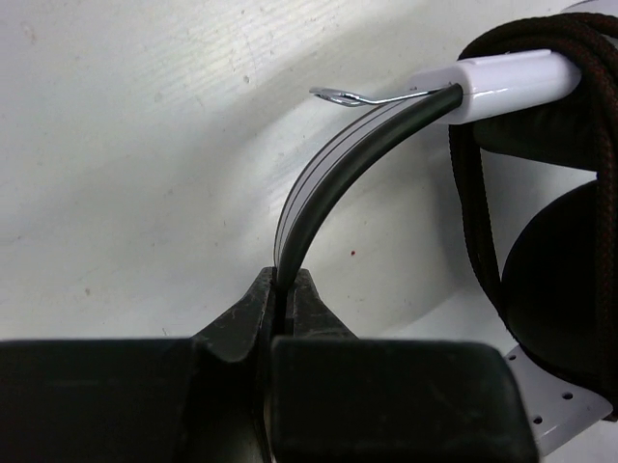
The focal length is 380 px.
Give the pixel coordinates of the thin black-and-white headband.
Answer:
[323,183]

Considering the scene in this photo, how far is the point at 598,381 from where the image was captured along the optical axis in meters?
0.15

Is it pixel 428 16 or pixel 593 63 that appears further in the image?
pixel 428 16

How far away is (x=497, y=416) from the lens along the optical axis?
3.0 cm

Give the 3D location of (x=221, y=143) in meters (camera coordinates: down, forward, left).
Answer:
(-0.045, 0.184, 0.039)

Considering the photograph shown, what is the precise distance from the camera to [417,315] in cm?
24.1

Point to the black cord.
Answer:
(606, 183)

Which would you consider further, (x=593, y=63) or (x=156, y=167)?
(x=156, y=167)

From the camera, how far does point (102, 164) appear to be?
176 millimetres

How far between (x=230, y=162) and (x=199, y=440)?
160 millimetres

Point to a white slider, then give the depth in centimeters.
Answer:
[512, 79], 11.0 centimeters

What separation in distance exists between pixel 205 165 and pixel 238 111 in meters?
0.03

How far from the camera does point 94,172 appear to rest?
176 mm

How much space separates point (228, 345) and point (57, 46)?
0.16m

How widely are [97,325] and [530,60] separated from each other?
0.727ft

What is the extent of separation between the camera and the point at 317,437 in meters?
0.03

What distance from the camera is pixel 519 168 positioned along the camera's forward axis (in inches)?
8.78

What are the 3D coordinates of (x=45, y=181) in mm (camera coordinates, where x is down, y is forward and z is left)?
(-25, 173, 118)

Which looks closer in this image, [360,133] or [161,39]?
[360,133]

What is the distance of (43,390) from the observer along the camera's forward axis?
1.24 inches
